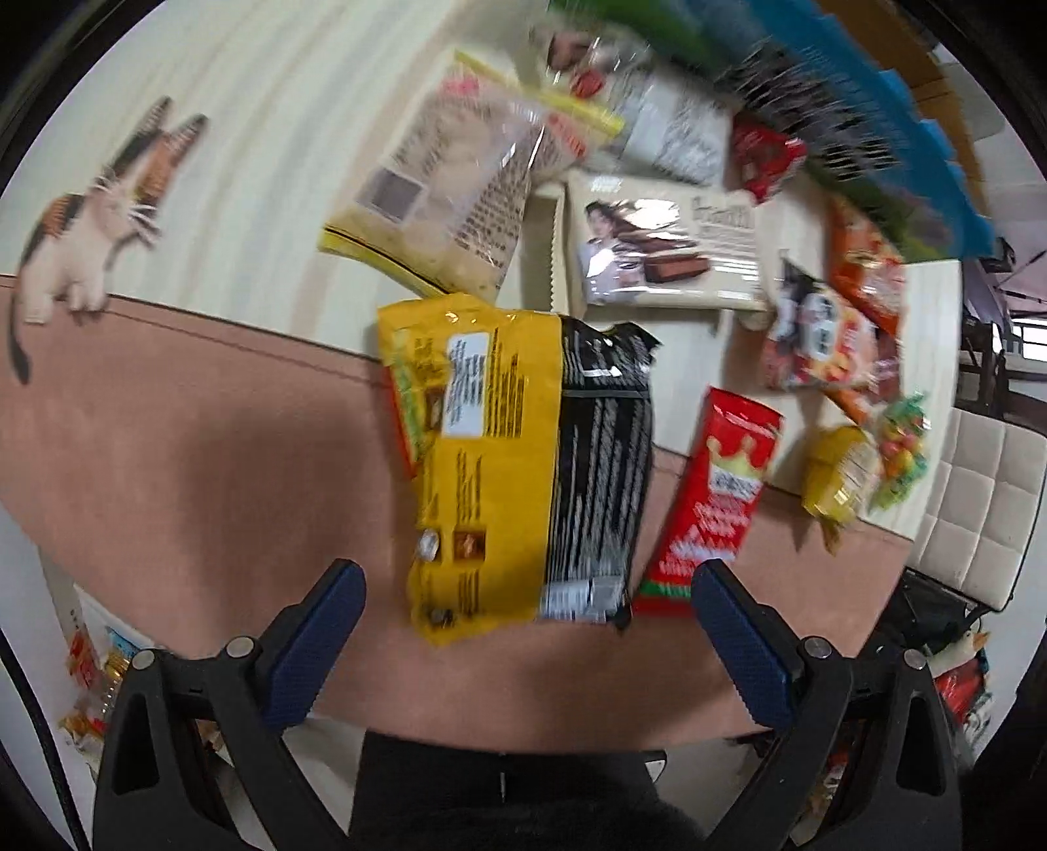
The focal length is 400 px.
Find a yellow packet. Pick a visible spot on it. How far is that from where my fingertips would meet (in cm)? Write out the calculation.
Where the fingertips would meet: pixel (524, 547), depth ≈ 13.1 cm
Yellow packet: pixel (525, 415), depth ≈ 15.4 cm
Ahead = object depth − fingertip depth = 15.4 − 13.1 = 2.3 cm
Right of the fingertips ≈ 0.0 cm
Down from the fingertips ≈ -4.5 cm
Total distance = √(ahead² + right² + down²) = √(2.3² + 0.0² + (-4.5)²) = 5.1 cm
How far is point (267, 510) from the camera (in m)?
0.177
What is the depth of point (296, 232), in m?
0.153
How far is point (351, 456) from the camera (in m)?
0.179
